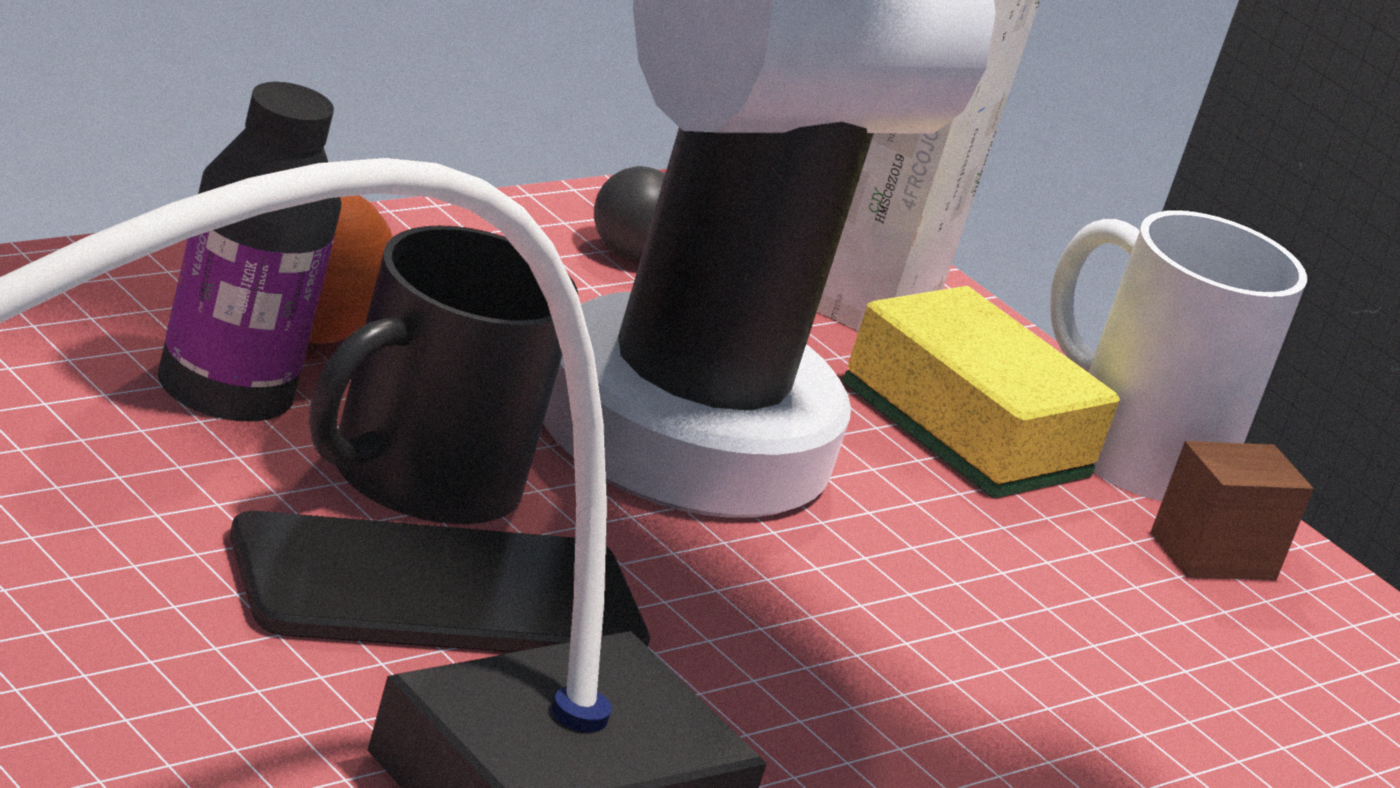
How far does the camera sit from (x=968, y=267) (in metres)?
3.857

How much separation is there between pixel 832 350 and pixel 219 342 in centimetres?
30.6

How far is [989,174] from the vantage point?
13.440 ft

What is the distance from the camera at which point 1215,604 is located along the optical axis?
141.0 cm

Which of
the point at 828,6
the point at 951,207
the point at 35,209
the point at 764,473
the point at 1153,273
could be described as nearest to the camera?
the point at 828,6

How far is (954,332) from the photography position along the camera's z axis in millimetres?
1469

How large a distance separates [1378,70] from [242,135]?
2.372 ft

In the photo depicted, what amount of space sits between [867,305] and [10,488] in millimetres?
387

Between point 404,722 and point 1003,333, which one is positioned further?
point 1003,333

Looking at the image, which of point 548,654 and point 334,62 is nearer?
point 548,654

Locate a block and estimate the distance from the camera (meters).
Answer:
[1231, 510], 1.412 meters

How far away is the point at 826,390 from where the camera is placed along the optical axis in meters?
1.402

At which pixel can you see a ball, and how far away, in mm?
(627, 209), 1516 mm

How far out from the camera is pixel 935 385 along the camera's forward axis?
1.451 meters

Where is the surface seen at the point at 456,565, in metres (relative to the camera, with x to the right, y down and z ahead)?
(-0.086, 0.060, 1.267)

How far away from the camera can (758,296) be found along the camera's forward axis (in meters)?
1.344

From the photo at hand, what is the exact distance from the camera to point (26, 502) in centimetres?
124.4

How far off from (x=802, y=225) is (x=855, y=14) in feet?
0.298

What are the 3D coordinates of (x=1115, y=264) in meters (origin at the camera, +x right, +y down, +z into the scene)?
(0.458, -0.143, 3.969)
